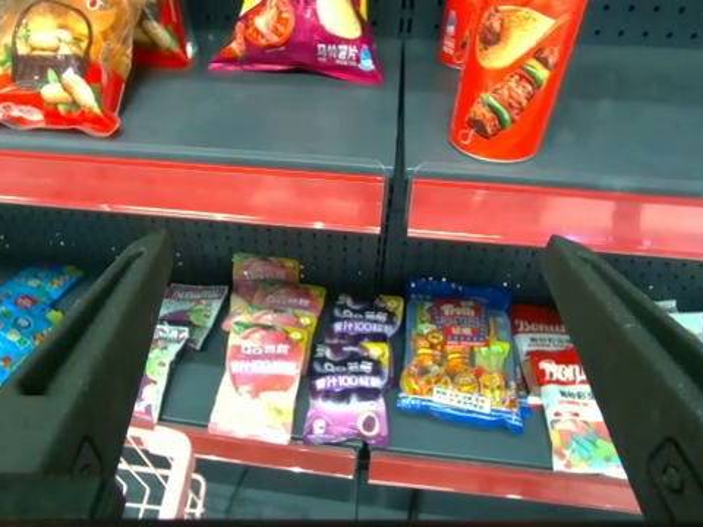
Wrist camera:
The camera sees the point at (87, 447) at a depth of 8 centimeters.
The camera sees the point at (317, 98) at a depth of 42 centimeters.
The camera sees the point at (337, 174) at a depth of 32 centimeters.
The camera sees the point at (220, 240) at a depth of 78 centimeters.
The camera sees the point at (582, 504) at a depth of 62 centimeters.
